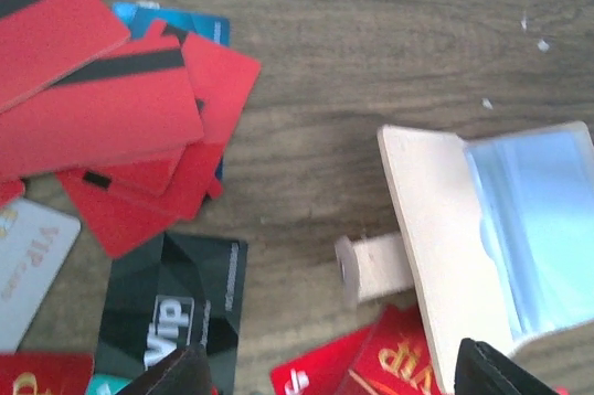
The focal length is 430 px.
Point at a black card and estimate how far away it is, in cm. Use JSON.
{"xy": [176, 289], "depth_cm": 17.8}
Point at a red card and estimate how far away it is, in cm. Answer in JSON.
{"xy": [43, 24], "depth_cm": 18.9}
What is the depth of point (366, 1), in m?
0.238
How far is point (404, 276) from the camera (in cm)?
17.7
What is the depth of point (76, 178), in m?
0.177
